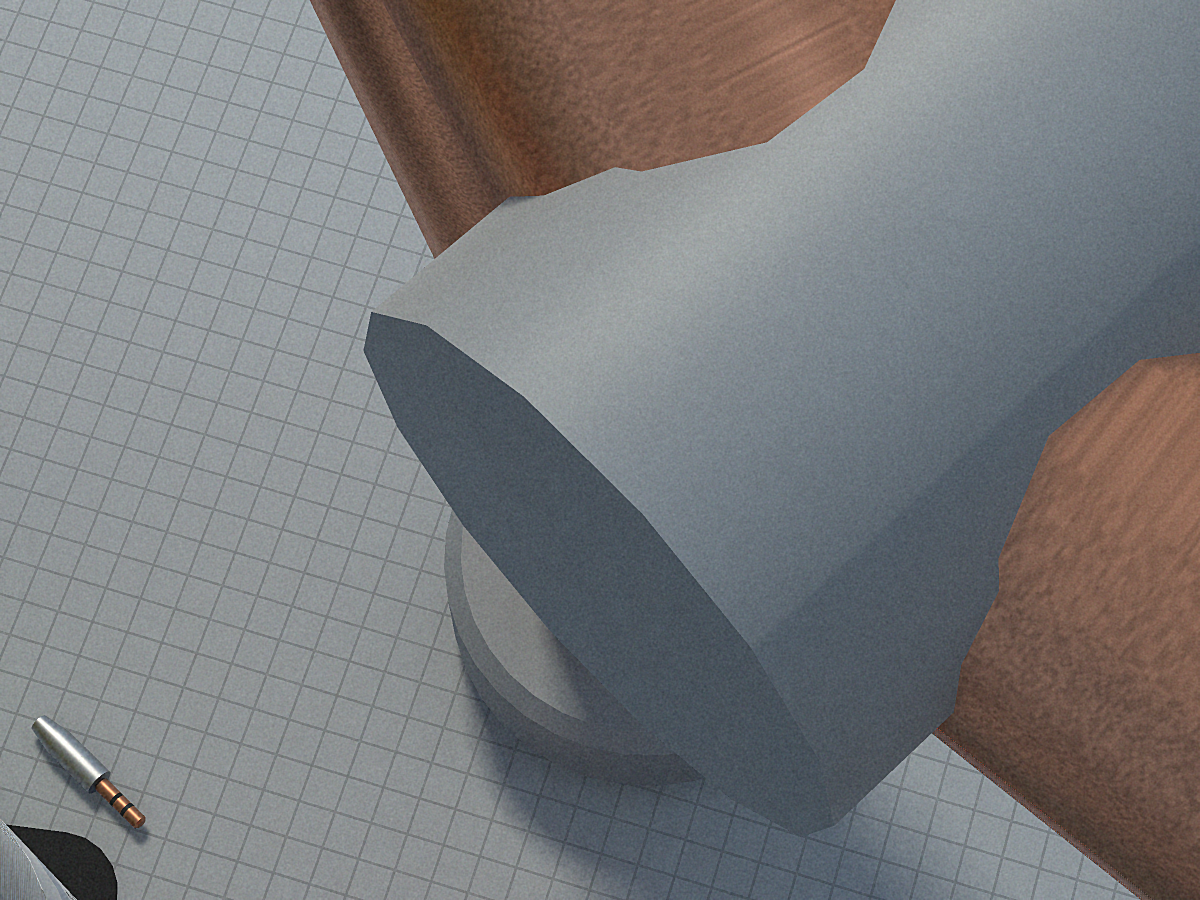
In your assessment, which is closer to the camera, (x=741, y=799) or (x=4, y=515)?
(x=741, y=799)

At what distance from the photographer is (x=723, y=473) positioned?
23.5 centimetres

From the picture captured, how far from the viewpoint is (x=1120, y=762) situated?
25.1cm

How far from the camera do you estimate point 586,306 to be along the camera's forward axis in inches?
9.54

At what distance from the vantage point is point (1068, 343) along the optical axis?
0.805ft

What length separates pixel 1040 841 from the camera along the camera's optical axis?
0.59m

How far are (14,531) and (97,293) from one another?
0.06 m

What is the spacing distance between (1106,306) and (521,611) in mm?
342

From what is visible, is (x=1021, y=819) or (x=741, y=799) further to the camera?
(x=1021, y=819)

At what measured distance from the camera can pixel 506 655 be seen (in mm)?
576

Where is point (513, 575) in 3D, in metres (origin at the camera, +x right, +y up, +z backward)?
(-0.010, -0.014, -0.296)

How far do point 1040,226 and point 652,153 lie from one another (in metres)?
0.04

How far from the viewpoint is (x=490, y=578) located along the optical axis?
0.58 m

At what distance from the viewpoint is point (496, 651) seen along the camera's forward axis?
576 millimetres

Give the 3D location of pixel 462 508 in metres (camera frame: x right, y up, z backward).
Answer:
(-0.015, -0.007, -0.292)

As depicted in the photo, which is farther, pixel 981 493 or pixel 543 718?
pixel 543 718

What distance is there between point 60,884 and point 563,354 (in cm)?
27.0

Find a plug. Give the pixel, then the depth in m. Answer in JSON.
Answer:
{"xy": [84, 767], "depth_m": 0.596}
